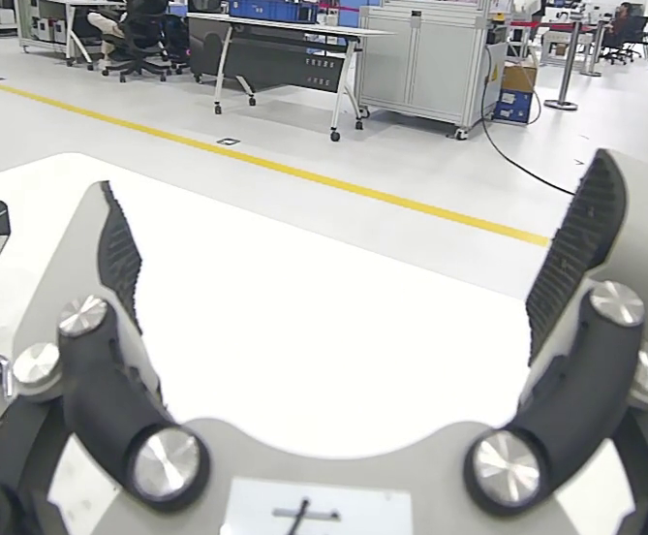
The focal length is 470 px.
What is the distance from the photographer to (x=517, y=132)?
348.7 cm

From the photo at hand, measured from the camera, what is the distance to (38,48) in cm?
529.4

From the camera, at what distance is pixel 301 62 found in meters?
3.349

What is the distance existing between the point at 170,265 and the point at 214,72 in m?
4.359

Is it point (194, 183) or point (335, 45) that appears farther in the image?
point (335, 45)

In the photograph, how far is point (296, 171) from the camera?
8.733 ft

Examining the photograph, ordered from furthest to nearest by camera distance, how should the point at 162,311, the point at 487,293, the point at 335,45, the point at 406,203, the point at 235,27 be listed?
the point at 235,27 → the point at 335,45 → the point at 406,203 → the point at 487,293 → the point at 162,311

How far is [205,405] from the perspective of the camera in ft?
1.261

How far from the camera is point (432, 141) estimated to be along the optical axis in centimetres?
320.4

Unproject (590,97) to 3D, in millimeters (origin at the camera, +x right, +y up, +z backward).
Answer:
(2931, 1798, -4638)

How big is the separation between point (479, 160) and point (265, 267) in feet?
8.991

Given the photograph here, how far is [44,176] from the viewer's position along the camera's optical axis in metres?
0.689

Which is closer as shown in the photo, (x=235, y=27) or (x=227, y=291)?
(x=227, y=291)

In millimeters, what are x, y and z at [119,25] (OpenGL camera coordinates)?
(-2151, 2506, -4406)

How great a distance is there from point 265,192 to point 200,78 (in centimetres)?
292.6

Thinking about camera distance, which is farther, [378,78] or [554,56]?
[554,56]

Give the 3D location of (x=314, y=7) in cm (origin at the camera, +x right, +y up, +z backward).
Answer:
(-4.3, 196.2, -317.7)

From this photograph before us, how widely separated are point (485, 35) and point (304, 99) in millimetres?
1732

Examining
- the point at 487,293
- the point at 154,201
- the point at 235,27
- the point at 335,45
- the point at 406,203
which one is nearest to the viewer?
the point at 487,293

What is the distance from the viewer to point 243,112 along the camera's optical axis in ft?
11.832

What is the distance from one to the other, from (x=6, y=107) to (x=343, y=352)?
4.012 metres

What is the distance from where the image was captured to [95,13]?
4.361 metres

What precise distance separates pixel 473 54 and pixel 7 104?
11.959 feet
